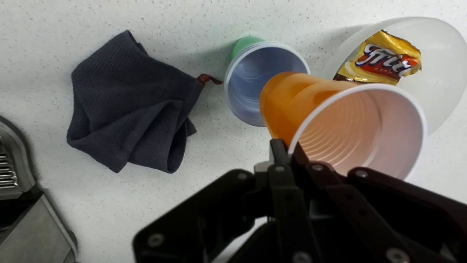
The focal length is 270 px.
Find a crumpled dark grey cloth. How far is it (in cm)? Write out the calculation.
Pixel: (127, 102)
Opposite edges: (101, 163), (158, 60)
Size in the image = sqrt((158 - 101)**2 + (163 - 60)**2) = 118 px
True size ~ 17.7 cm
Depth = focal length * true size / size in the image = 270 * 17.7 / 118 = 40.5 cm
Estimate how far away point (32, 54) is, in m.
0.362
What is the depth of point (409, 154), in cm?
17.7
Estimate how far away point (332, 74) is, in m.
0.347
